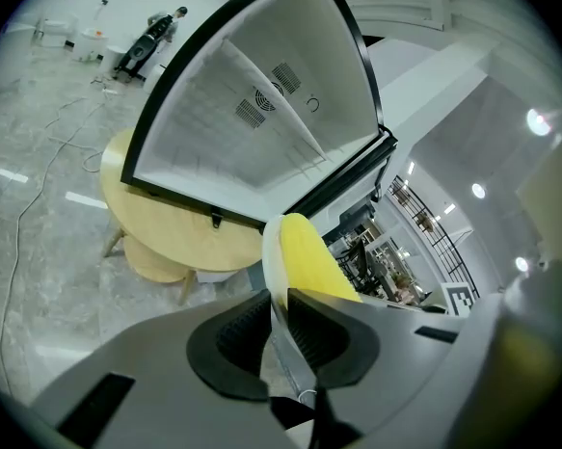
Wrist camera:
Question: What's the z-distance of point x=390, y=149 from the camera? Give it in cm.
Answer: 31.2 centimetres

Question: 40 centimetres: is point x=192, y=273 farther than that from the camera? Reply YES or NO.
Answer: YES

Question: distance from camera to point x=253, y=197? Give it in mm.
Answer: 474 millimetres

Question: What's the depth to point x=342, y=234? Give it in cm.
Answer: 200.3 centimetres

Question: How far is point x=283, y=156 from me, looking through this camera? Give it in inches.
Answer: 19.1 inches

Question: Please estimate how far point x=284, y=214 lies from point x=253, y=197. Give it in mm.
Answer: 122 millimetres

